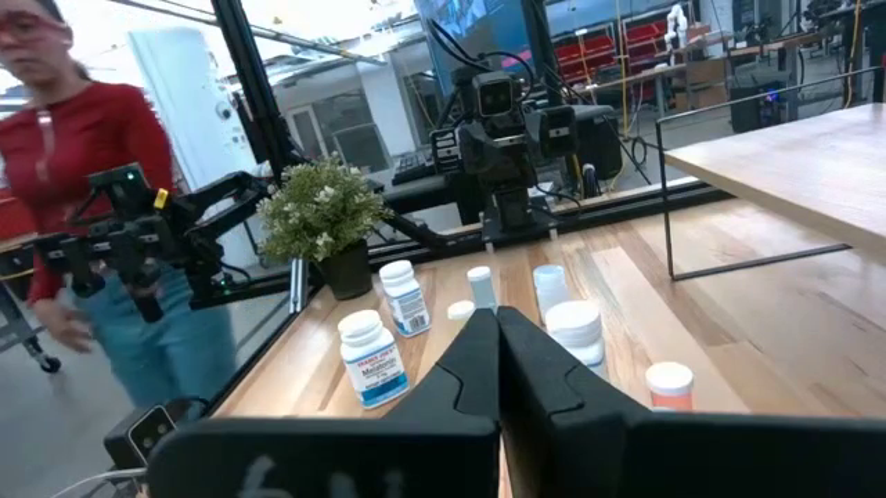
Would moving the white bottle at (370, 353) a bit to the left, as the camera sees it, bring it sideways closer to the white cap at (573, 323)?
no
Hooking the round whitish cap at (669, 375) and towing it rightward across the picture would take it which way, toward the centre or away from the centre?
away from the centre
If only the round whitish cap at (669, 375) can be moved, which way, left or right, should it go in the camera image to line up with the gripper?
left
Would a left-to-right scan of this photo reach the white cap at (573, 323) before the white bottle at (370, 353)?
no
